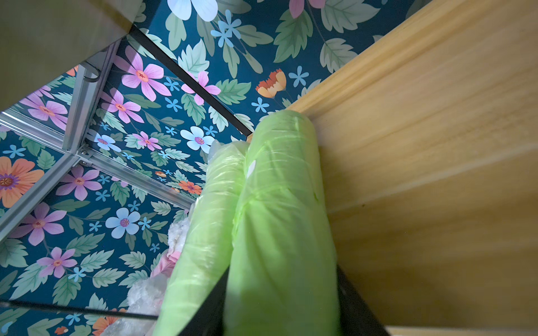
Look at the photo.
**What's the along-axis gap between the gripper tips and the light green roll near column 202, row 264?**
1.1 cm

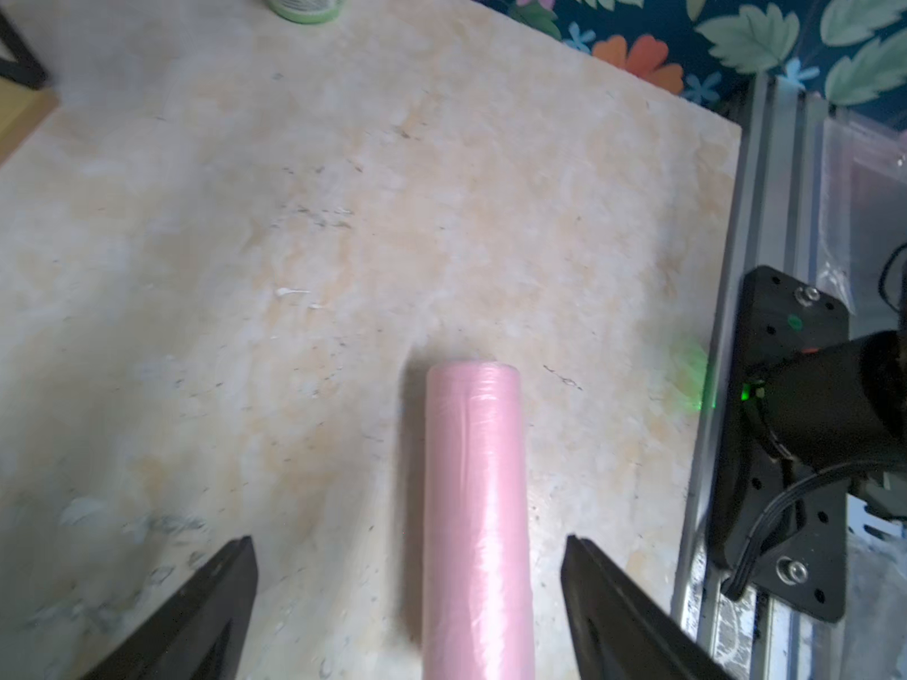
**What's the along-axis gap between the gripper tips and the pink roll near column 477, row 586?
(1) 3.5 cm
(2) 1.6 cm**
(1) 3.5 cm

